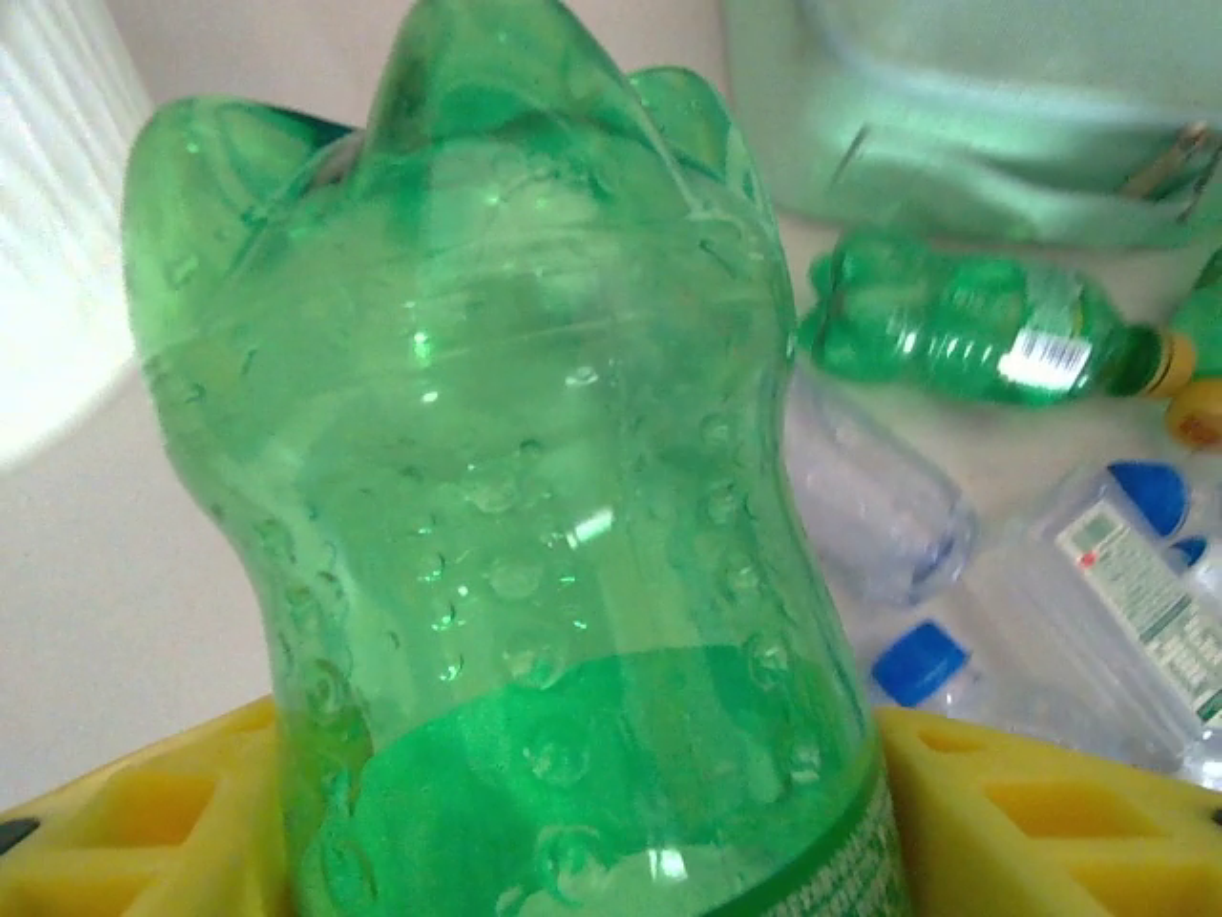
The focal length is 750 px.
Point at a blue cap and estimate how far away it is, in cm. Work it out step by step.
Location: (923, 660)
Opposite edges: (886, 692), (948, 636)
Size in pixels = √((948 - 886)² + (692 - 636)²) = 84 px
Real size ≈ 3.0 cm
Distance = focal length · real size / size in pixels = 750 · 3.0 / 84 = 26.8 cm
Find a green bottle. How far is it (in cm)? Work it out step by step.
Location: (965, 325)
Opposite edges: (988, 400), (1011, 260)
Size in pixels = √((1011 - 988)² + (400 - 260)²) = 142 px
Real size ≈ 5.3 cm
Distance = focal length · real size / size in pixels = 750 · 5.3 / 142 = 28.0 cm
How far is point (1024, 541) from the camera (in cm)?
25.1
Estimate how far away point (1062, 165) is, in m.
0.307
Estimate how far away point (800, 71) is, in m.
0.295
